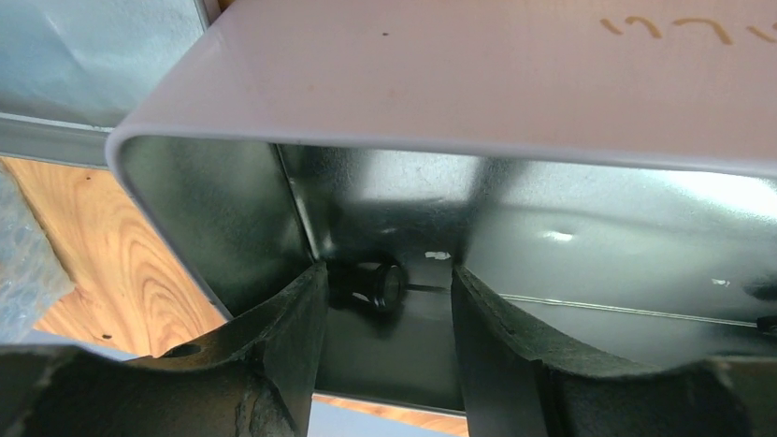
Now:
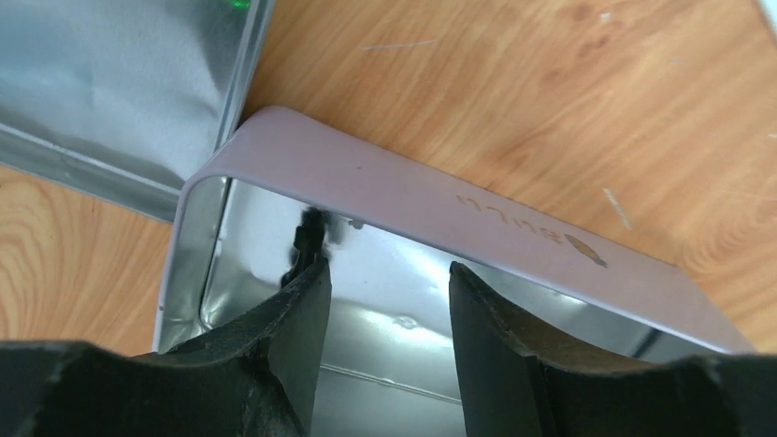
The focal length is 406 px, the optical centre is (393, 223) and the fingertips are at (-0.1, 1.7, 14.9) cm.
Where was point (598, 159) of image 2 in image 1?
out of view
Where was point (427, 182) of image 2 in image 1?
[537, 12]
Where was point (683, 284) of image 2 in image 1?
out of view
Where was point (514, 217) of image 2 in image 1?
[749, 22]
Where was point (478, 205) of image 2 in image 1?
[652, 25]
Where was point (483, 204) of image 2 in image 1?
[666, 19]
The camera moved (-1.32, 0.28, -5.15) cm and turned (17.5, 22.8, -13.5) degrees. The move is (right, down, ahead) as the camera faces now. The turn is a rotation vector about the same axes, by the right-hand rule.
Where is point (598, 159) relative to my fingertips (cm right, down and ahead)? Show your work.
In image 1: out of view, so can't triangulate
Depth by eye ~ 14.1 cm
Right of the camera = (x - centre x) * depth / focal length = (598 - 393) * 14.1 / 406 = 7.1 cm
Down from the camera = (y - centre y) * depth / focal length = (159 - 223) * 14.1 / 406 = -2.2 cm
Offset = (right, down, depth) - fingertips = (7.1, -2.2, 14.1) - (-0.1, 1.7, 14.9) = (7.2, -3.9, -0.8) cm
Between the fingers? no
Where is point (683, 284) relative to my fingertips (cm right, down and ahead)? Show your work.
In image 1: out of view, so can't triangulate
Depth by eye ~ 15.2 cm
Right of the camera = (x - centre x) * depth / focal length = (683 - 393) * 15.2 / 406 = 10.9 cm
Down from the camera = (y - centre y) * depth / focal length = (284 - 223) * 15.2 / 406 = 2.3 cm
Offset = (right, down, depth) - fingertips = (10.9, 2.3, 15.2) - (-0.1, 1.7, 14.9) = (11.0, 0.6, 0.3) cm
Between the fingers? no
